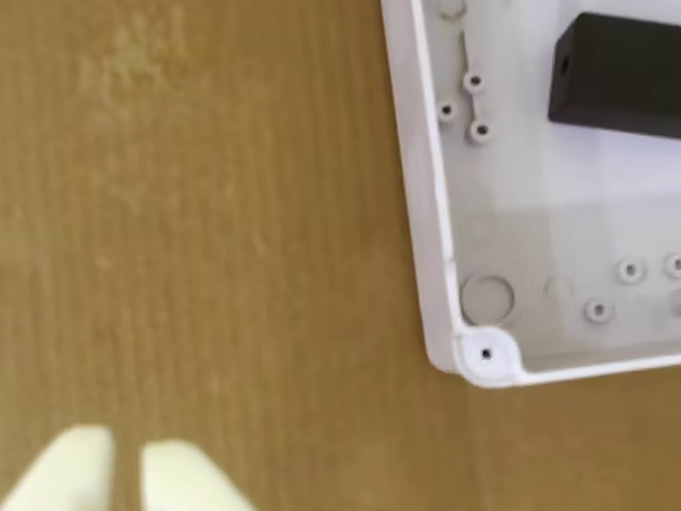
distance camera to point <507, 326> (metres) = 0.298
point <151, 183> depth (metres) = 0.303
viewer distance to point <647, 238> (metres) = 0.301
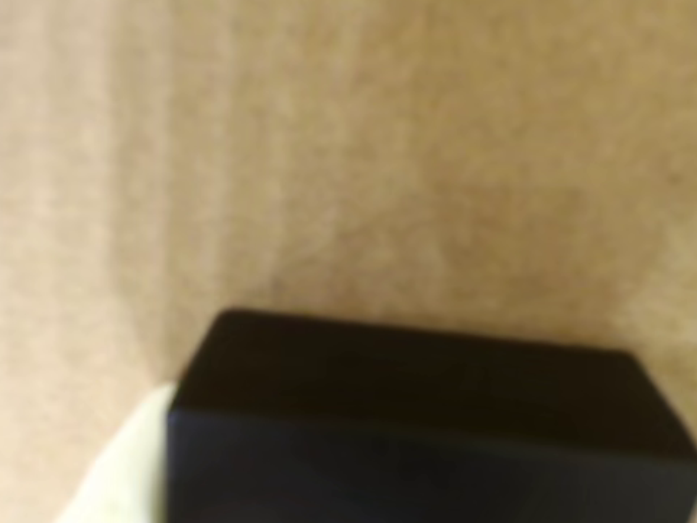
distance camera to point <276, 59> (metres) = 0.089
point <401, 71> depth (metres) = 0.089
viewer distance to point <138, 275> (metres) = 0.099
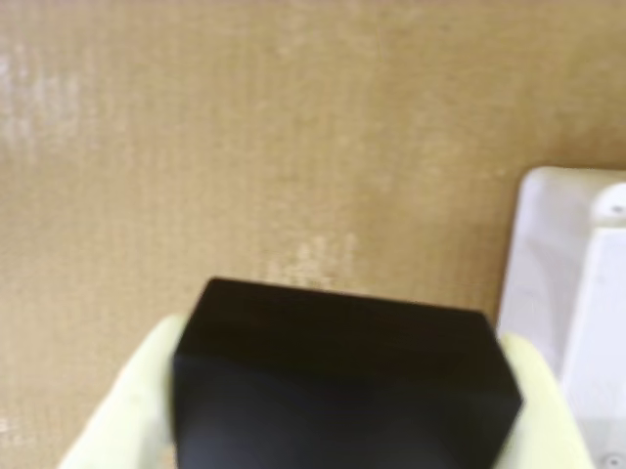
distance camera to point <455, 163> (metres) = 0.245
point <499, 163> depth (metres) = 0.249
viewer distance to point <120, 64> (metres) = 0.218
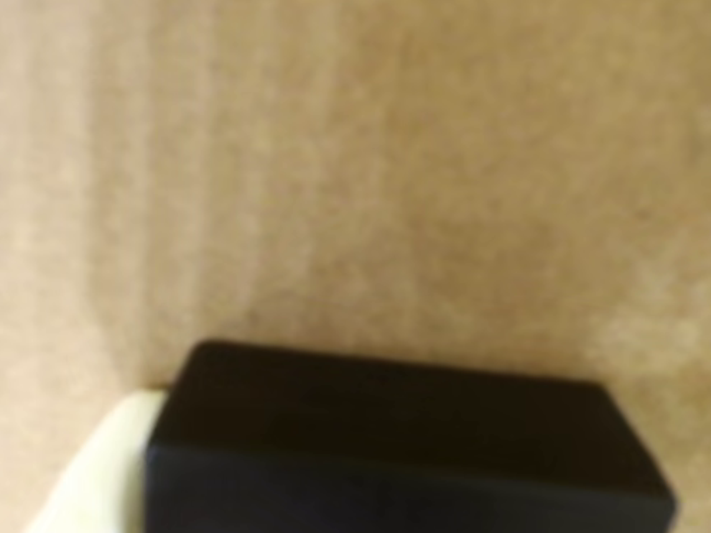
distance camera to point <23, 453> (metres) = 0.108
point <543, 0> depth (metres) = 0.086
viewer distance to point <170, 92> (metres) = 0.090
